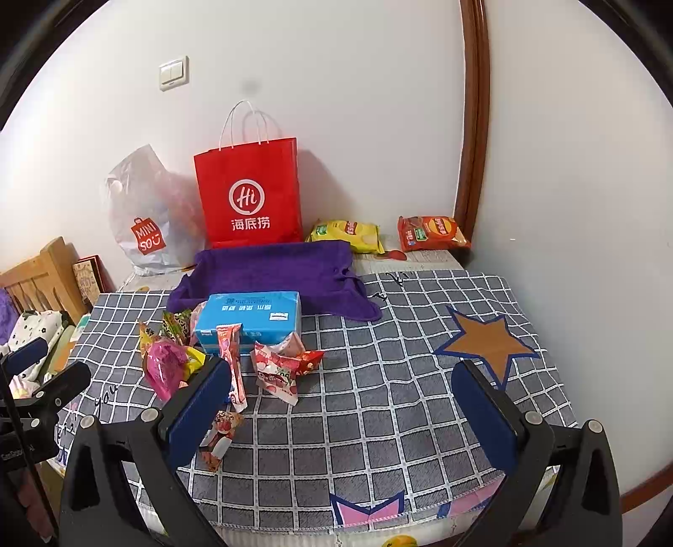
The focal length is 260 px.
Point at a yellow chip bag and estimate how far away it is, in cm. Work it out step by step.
Position in the image: (363, 236)
Opposite edges: (311, 231), (379, 240)
Size in the image = √((379 − 311)² + (240 − 231)²) = 69 px
Physical size ≈ 16.7 cm
Depth = focal length × physical size ÷ size in the image = 260 × 16.7 ÷ 69 = 62.9 cm
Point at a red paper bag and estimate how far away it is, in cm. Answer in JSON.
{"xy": [248, 185], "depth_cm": 51.4}
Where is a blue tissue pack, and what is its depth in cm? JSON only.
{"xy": [267, 316], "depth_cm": 35.6}
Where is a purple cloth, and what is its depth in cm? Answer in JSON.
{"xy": [316, 270], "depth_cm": 54.9}
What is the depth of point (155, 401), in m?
0.272
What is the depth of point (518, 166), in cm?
45.3
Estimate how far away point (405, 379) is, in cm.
32.7
